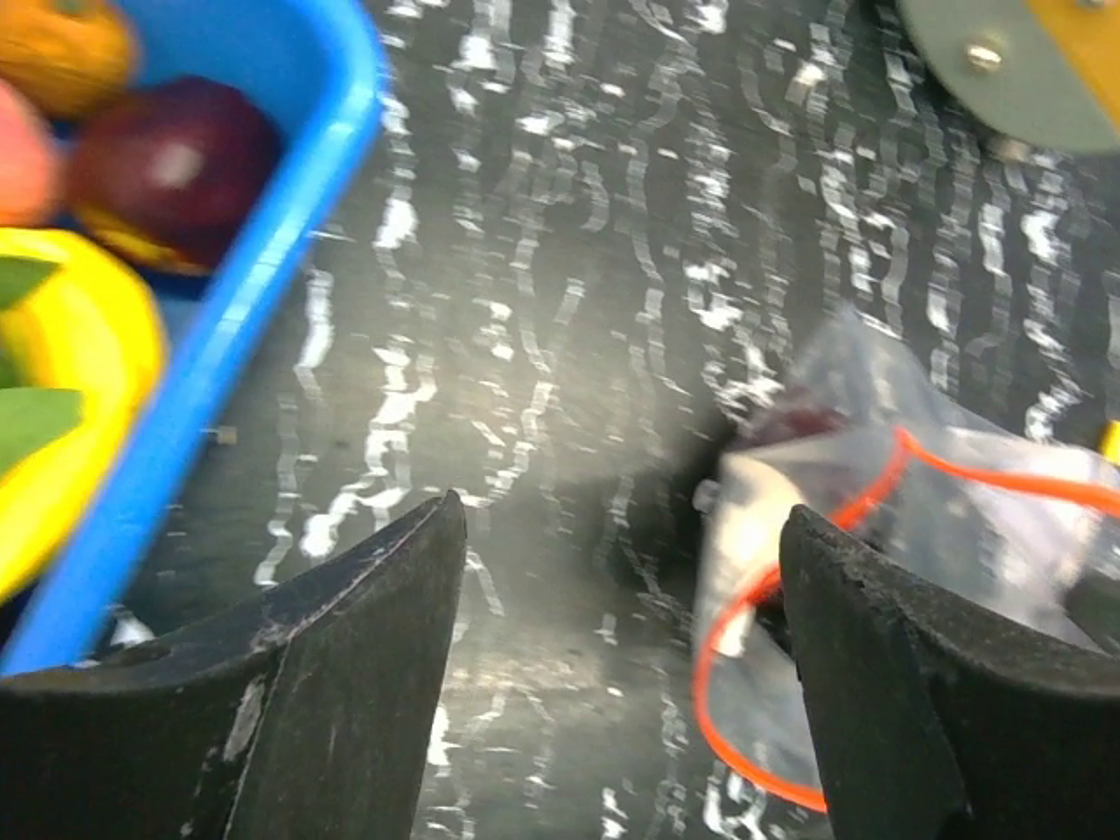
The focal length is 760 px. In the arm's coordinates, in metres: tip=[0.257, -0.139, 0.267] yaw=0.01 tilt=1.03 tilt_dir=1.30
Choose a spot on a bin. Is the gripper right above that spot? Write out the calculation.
Bin: pixel (251, 298)
Where the gripper would land: (421, 508)
Error right in the picture ~ -0.075 m
Error up in the picture ~ 0.070 m
Picture right, in the arm's axes = (cos(yaw), sin(yaw)) = (cos(0.01), sin(0.01)) = (1.000, 0.010)
Picture up, in the arm's axes = (-sin(yaw), cos(yaw)) = (-0.010, 1.000)
Move = error right * picture right + error up * picture up = -0.075 * (1.000, 0.010) + 0.070 * (-0.010, 1.000) = (-0.076, 0.069) m
Target = tip + move = (0.257, -0.139) + (-0.076, 0.069) = (0.181, -0.070) m
Length of the move = sqrt((-0.076)**2 + 0.069**2) = 0.103 m
Lined up (within 0.02 m)? 0.103 >= 0.02, so no
